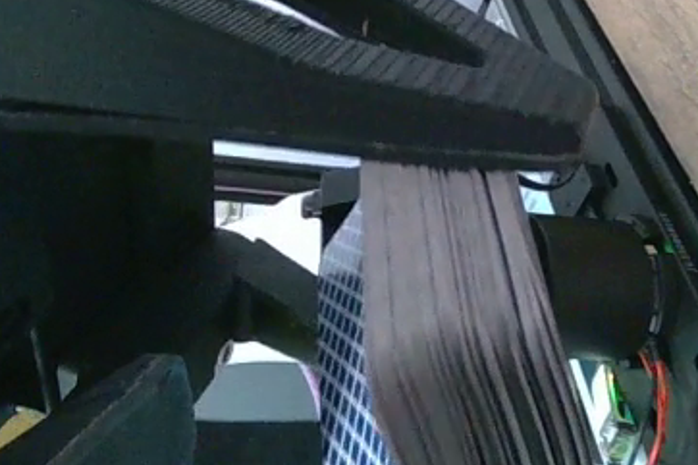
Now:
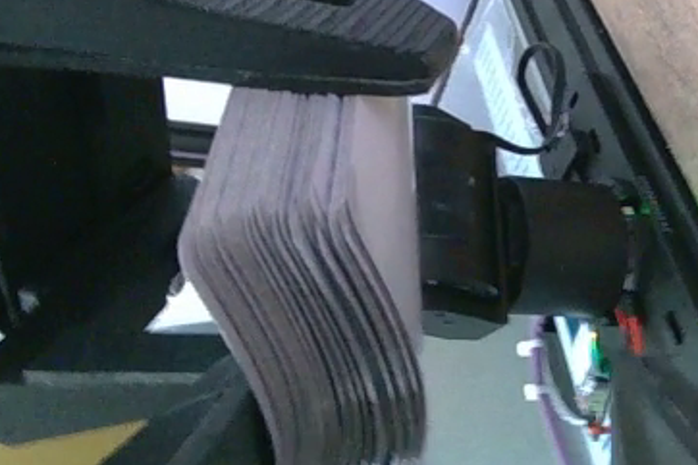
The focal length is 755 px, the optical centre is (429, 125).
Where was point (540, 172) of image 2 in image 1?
[552, 208]
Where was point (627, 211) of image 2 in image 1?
[650, 249]
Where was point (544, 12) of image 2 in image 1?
[551, 41]
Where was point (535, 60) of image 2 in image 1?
hidden
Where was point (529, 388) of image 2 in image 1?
hidden
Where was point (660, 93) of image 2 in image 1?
[680, 127]
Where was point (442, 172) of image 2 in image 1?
hidden
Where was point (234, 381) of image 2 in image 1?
on the gripper
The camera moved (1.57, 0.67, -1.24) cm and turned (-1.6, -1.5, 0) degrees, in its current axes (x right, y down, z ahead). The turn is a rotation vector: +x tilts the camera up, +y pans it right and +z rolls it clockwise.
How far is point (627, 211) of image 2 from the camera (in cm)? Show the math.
In image 1: (650, 249)
Lens distortion: small
Corrected for the turn = (650, 249) rotated by (1.6, 1.5, 0) degrees = (671, 228)
Shift in x = 671 - 627 = 44 px
Pixels from centre = 671 - 429 = 242 px
Depth = (focal length * move right - pixels from centre * move ahead) / shift = (755 * 1.57 - 242 * (-1.24)) / 44 = (1185.35 - (-300.08)) / 44 = 1485.43 / 44 = 33.8 cm
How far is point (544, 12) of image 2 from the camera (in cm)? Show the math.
In image 1: (551, 41)
Lens distortion: small
Corrected for the turn = (551, 41) rotated by (1.6, 1.5, 0) degrees = (572, 19)
Shift in x = 572 - 544 = 28 px
Pixels from centre = 572 - 429 = 143 px
Depth = (focal length * move right - pixels from centre * move ahead) / shift = (755 * 1.57 - 143 * (-1.24)) / 28 = (1185.35 - (-177.32)) / 28 = 1362.67 / 28 = 48.7 cm
